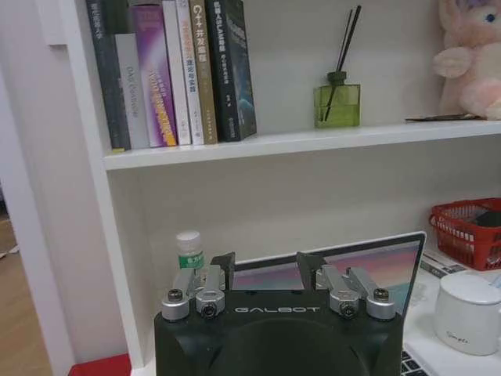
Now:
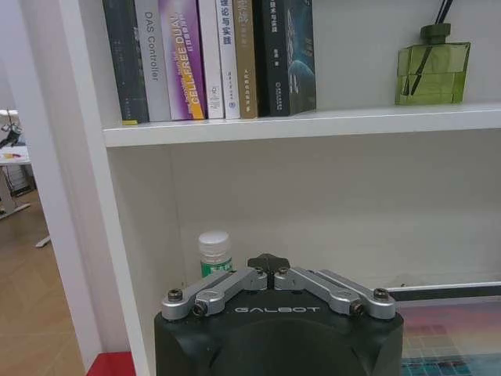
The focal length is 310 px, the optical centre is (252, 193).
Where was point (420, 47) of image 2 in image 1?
[328, 87]
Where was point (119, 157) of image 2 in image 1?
[114, 178]
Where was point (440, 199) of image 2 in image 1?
[353, 197]
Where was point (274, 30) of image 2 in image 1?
[226, 82]
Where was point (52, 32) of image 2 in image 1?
[26, 73]
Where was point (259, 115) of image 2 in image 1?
[218, 141]
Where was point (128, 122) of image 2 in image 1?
[117, 150]
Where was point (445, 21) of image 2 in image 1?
[342, 69]
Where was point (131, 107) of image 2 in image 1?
[119, 139]
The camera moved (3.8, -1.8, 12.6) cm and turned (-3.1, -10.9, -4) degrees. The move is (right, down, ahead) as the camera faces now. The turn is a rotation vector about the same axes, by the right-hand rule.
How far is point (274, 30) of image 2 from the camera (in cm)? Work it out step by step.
Match in image 1: (226, 82)
Lens distortion: small
Without the rotation = (226, 82) rotated by (3.1, 10.9, 4) degrees = (294, 63)
Parallax in y = 63 - 30 = 33 px
Pixels from centre = 63 - 193 = -130 px
Depth = (focal length * move down - pixels from centre * move ahead) / parallax = (310 * (-1.8) - (-130) * 12.6) / 33 = (-558 - (-1638)) / 33 = 1080 / 33 = 32.7 cm
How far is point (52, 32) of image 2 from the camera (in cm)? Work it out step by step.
Match in image 1: (26, 73)
Lens distortion: small
Without the rotation = (26, 73) rotated by (3.1, 10.9, 4) degrees = (111, 55)
Parallax in x = 111 - 52 = 59 px
Pixels from centre = 111 - 252 = -141 px
Depth = (focal length * move right - pixels from centre * move ahead) / parallax = (310 * 3.8 - (-141) * 12.6) / 59 = (1178 - (-1776.6)) / 59 = 2954.6 / 59 = 50.1 cm
